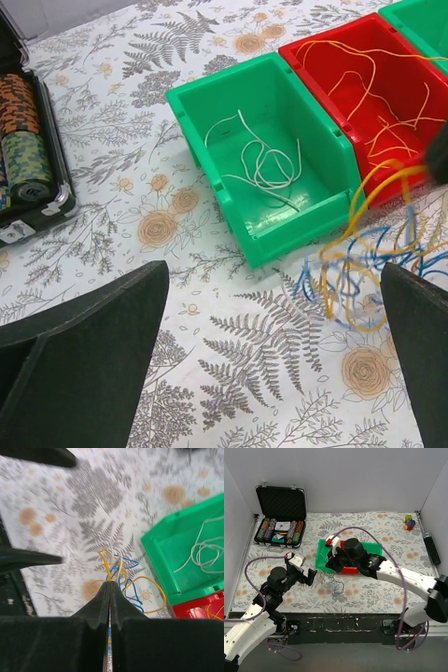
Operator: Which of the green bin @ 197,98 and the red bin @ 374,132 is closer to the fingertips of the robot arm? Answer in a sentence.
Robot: Of the green bin @ 197,98 and the red bin @ 374,132, the manipulator's fingertips sit nearer to the green bin.
